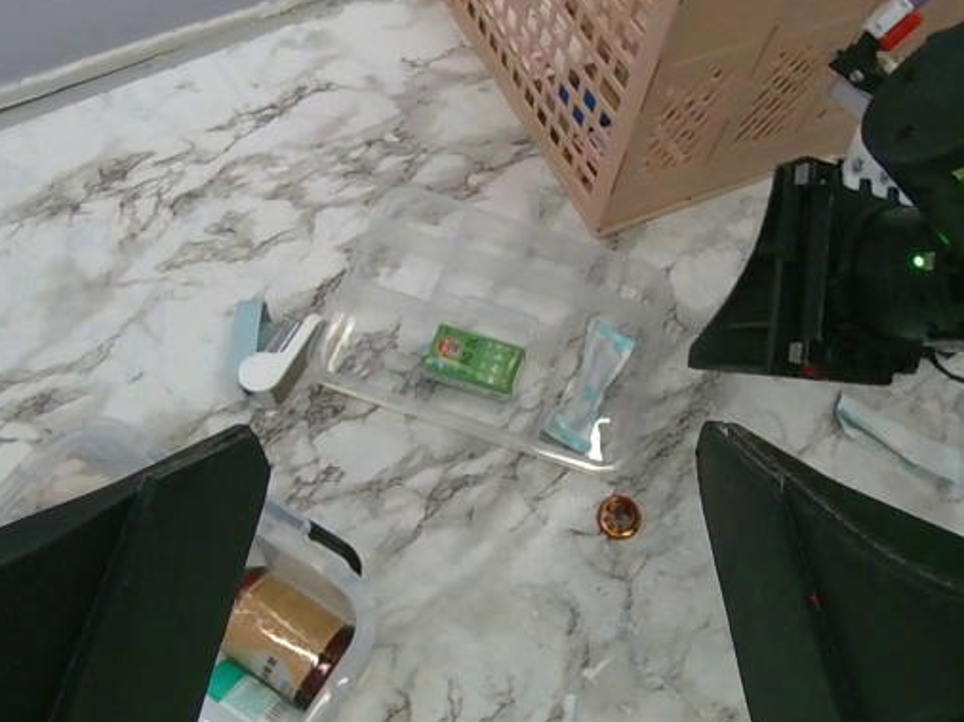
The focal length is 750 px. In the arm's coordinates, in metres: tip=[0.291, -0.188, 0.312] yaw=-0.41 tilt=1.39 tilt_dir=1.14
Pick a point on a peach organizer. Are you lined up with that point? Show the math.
Peach organizer: pixel (662, 52)
Going straight down, the gripper lands at: (436, 647)
Gap right in the image ~ 0.102 m
Gap up in the image ~ 0.273 m
Image right, in the arm's axes = (cos(yaw), sin(yaw)) = (cos(-0.41), sin(-0.41)) = (0.917, -0.399)
Image up, in the arm's axes = (-sin(yaw), cos(yaw)) = (0.399, 0.917)
Move = gap right * image right + gap up * image up = 0.102 * (0.917, -0.399) + 0.273 * (0.399, 0.917) = (0.202, 0.210) m
New position = tip + move = (0.291, -0.188) + (0.202, 0.210) = (0.493, 0.022) m
Distance to move = sqrt(0.202**2 + 0.210**2) = 0.291 m
Lined up (within 0.02 m)? 0.291 >= 0.02, so no
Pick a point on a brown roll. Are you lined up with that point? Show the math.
Brown roll: pixel (284, 625)
Going straight down, the gripper lands at: (436, 647)
Gap right in the image ~ -0.074 m
Gap up in the image ~ 0.003 m
Image right, in the arm's axes = (cos(yaw), sin(yaw)) = (cos(-0.41), sin(-0.41)) = (0.917, -0.399)
Image up, in the arm's axes = (-sin(yaw), cos(yaw)) = (0.399, 0.917)
Move = gap right * image right + gap up * image up = -0.074 * (0.917, -0.399) + 0.003 * (0.399, 0.917) = (-0.067, 0.032) m
New position = tip + move = (0.291, -0.188) + (-0.067, 0.032) = (0.224, -0.156) m
Distance to move = sqrt((-0.067)**2 + 0.032**2) = 0.074 m
Lined up (within 0.02 m)? 0.074 >= 0.02, so no
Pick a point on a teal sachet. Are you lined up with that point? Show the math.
Teal sachet: pixel (589, 383)
Going straight down, the gripper lands at: (436, 647)
Gap right in the image ~ 0.091 m
Gap up in the image ~ 0.159 m
Image right, in the arm's axes = (cos(yaw), sin(yaw)) = (cos(-0.41), sin(-0.41)) = (0.917, -0.399)
Image up, in the arm's axes = (-sin(yaw), cos(yaw)) = (0.399, 0.917)
Move = gap right * image right + gap up * image up = 0.091 * (0.917, -0.399) + 0.159 * (0.399, 0.917) = (0.147, 0.109) m
New position = tip + move = (0.291, -0.188) + (0.147, 0.109) = (0.438, -0.079) m
Distance to move = sqrt(0.147**2 + 0.109**2) = 0.183 m
Lined up (within 0.02 m)? 0.183 >= 0.02, so no
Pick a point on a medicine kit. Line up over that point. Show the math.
Medicine kit: pixel (332, 589)
Going straight down, the gripper lands at: (436, 647)
Gap right in the image ~ -0.053 m
Gap up in the image ~ 0.019 m
Image right, in the arm's axes = (cos(yaw), sin(yaw)) = (cos(-0.41), sin(-0.41)) = (0.917, -0.399)
Image up, in the arm's axes = (-sin(yaw), cos(yaw)) = (0.399, 0.917)
Move = gap right * image right + gap up * image up = -0.053 * (0.917, -0.399) + 0.019 * (0.399, 0.917) = (-0.041, 0.039) m
New position = tip + move = (0.291, -0.188) + (-0.041, 0.039) = (0.250, -0.149) m
Distance to move = sqrt((-0.041)**2 + 0.039**2) = 0.057 m
Lined up before the move (within 0.02 m)? 0.057 >= 0.02, so no
